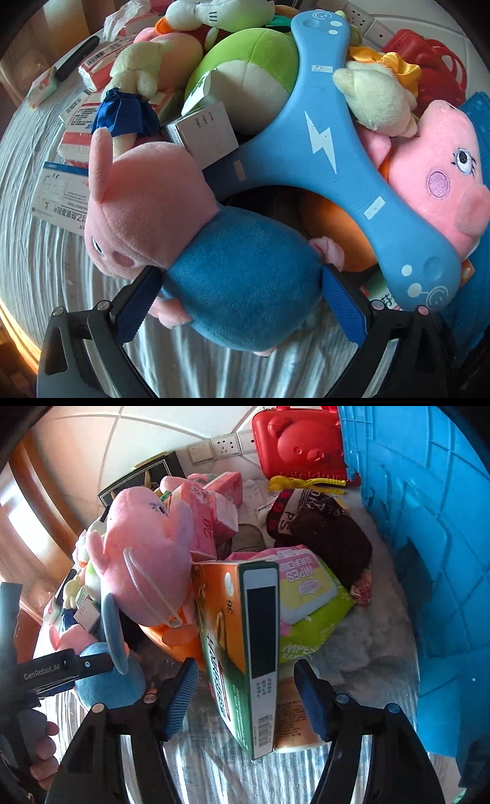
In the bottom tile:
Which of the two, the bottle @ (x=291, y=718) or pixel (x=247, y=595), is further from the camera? bottle @ (x=291, y=718)
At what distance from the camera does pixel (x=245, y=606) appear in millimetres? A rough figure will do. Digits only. 72
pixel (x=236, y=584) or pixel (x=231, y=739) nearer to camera pixel (x=236, y=584)
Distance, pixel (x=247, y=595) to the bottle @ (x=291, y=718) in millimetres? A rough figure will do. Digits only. 104
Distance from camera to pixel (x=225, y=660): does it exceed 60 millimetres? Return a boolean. true
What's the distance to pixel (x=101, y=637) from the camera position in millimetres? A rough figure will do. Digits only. 204
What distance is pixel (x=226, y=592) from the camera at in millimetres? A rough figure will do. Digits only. 80
